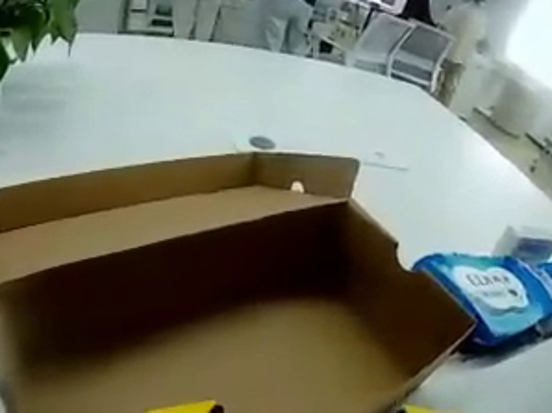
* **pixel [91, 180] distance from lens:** 34.0 cm
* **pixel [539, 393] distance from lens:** 30.3 cm
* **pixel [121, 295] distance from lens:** 24.4 cm
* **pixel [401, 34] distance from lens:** 234.6 cm
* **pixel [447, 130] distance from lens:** 90.2 cm
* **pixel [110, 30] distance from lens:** 263.1 cm
